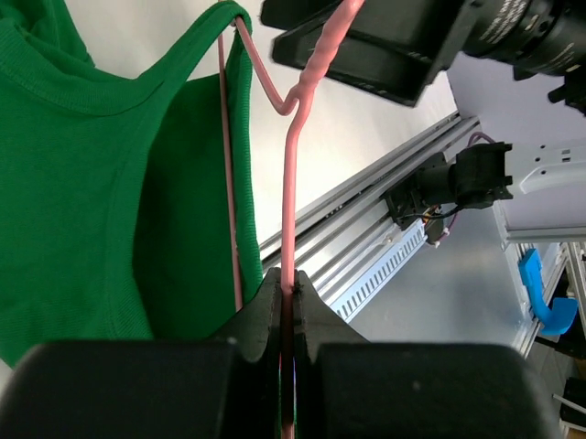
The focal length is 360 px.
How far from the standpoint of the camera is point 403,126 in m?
0.602

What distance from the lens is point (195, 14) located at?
36.7 centimetres

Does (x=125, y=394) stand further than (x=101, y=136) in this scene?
No

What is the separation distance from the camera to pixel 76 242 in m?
0.252

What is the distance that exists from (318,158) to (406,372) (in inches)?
17.68

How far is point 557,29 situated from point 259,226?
301 millimetres

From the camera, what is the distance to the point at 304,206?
449mm

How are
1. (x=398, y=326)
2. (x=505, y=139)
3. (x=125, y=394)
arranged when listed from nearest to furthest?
(x=125, y=394)
(x=398, y=326)
(x=505, y=139)

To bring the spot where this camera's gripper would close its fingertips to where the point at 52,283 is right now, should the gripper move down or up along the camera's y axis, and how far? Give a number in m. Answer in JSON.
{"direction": "down", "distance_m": 0.023}

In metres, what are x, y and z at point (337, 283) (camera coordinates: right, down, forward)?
(0.057, 0.081, 0.474)

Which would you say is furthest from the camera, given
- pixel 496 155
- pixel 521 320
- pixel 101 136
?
pixel 521 320

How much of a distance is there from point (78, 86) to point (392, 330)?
492 millimetres

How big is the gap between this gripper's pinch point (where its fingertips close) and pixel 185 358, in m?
0.117

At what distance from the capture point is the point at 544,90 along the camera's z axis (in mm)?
691

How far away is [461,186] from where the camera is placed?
0.522 m

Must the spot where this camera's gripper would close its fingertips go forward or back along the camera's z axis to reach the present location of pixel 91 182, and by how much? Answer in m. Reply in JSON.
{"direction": "forward", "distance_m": 0.102}

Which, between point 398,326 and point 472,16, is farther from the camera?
point 398,326

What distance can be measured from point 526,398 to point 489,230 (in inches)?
33.75

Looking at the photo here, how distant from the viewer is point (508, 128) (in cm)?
76.8

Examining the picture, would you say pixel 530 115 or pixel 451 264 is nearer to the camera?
pixel 451 264

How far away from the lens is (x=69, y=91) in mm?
248

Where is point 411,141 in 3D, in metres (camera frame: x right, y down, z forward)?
(0.203, -0.141, 0.615)

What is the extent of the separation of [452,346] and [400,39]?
0.186 metres

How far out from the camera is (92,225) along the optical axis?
0.252 m

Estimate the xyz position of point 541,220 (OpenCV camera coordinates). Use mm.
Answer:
(552, -4, 788)

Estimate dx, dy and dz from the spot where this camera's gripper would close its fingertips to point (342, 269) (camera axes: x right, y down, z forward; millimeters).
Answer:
(67, 43, 332)

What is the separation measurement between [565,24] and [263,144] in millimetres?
284
